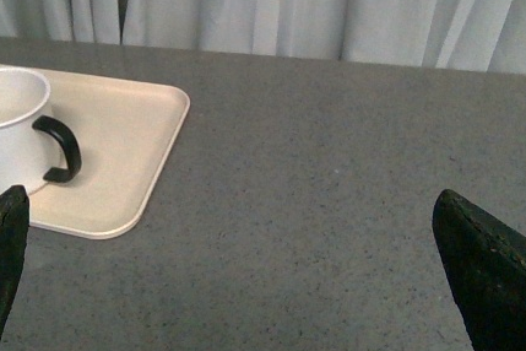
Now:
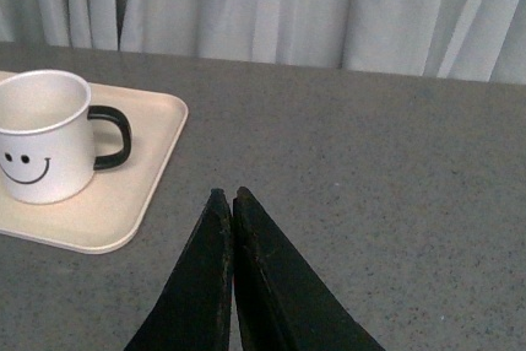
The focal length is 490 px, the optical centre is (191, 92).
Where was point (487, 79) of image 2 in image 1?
[485, 68]
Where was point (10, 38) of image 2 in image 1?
[14, 33]
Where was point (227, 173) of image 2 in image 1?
[228, 162]
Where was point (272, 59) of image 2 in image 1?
[273, 51]
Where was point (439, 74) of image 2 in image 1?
[438, 64]
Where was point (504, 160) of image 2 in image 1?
[502, 147]
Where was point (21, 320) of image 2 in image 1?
[28, 303]
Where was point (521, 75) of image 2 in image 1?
[519, 64]
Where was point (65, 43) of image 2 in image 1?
[68, 38]
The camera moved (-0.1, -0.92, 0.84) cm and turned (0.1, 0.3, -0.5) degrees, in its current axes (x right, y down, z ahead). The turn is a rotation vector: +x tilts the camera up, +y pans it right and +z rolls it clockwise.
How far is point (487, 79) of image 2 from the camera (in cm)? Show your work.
In image 1: (485, 68)
Lens distortion: small
Without the rotation = (485, 68) rotated by (-0.1, -0.3, 0.5) degrees = (482, 71)
Parallax in y = 71 - 79 = -8 px, too small to triangulate
Estimated depth ≈ 60.2 cm
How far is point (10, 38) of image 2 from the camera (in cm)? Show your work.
In image 1: (14, 33)
Lens distortion: small
Without the rotation = (14, 33) rotated by (-0.1, -0.3, 0.5) degrees = (12, 32)
Parallax in y = 32 - 38 = -6 px, too small to triangulate
Estimated depth ≈ 72.7 cm
